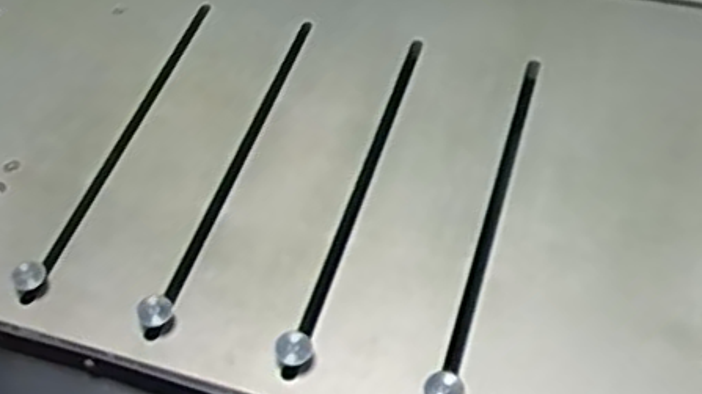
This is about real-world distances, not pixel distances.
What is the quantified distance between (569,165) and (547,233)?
0.06 meters

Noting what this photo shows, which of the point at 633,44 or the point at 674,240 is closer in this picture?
the point at 674,240

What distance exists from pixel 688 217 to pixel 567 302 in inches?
3.76

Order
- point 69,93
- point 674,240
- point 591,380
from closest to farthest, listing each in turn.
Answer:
1. point 591,380
2. point 674,240
3. point 69,93

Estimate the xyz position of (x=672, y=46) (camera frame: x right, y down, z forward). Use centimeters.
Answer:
(21.2, -10.0, 66.3)

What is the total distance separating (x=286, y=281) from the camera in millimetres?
524

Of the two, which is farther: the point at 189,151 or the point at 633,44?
the point at 633,44

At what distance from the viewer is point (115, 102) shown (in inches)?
24.55

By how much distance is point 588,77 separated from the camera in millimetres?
640

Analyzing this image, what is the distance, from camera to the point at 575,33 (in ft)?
2.19

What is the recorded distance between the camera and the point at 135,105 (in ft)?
2.04

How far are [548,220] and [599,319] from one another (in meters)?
0.07

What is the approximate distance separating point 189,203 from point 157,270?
0.06 metres

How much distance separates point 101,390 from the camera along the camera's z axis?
19.66 inches

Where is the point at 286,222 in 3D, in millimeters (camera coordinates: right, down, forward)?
(-38, 15, 553)

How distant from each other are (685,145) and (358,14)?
0.23 metres

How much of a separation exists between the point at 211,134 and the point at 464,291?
193mm

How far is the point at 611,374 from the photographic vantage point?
1.611ft

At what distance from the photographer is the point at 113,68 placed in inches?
25.46

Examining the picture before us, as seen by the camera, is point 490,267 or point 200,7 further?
point 200,7

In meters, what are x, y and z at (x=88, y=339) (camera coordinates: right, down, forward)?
(-0.142, 0.078, 0.498)

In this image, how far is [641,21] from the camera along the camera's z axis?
679 mm

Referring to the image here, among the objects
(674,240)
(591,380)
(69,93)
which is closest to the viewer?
(591,380)
